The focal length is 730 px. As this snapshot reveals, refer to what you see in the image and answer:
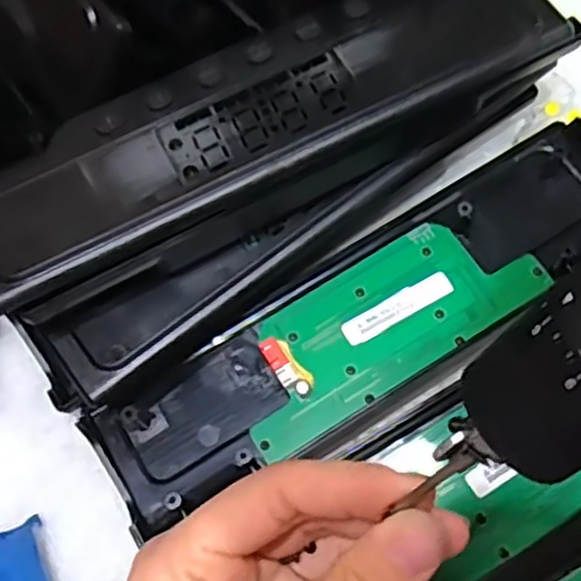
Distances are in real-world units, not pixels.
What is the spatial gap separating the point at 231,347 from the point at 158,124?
9.5 cm

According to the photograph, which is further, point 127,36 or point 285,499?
point 127,36

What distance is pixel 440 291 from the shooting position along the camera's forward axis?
300mm

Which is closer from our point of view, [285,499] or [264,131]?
[285,499]

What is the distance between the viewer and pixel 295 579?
217 millimetres

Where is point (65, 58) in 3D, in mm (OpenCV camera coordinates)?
(-91, -94, 300)

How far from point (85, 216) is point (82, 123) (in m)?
0.04

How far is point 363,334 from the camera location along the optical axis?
0.30 m

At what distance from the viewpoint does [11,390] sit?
1.047 feet

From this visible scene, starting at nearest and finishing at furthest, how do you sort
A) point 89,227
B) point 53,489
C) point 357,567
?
point 357,567, point 89,227, point 53,489

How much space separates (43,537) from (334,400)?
126mm

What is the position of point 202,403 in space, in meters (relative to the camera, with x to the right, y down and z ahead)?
(-0.036, 0.047, 0.303)

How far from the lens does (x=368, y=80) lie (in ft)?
0.91

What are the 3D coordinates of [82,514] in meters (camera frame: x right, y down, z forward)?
(-0.082, 0.088, 0.290)

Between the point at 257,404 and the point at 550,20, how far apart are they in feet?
0.64

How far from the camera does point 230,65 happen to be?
291 mm

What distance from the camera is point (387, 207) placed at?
1.090 ft

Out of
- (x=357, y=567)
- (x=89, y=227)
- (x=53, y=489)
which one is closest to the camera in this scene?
(x=357, y=567)

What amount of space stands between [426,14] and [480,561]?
0.693ft

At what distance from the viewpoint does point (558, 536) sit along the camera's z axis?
261 millimetres

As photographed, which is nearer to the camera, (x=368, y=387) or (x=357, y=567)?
(x=357, y=567)

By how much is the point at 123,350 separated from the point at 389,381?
0.10 m

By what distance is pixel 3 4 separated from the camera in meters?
0.32
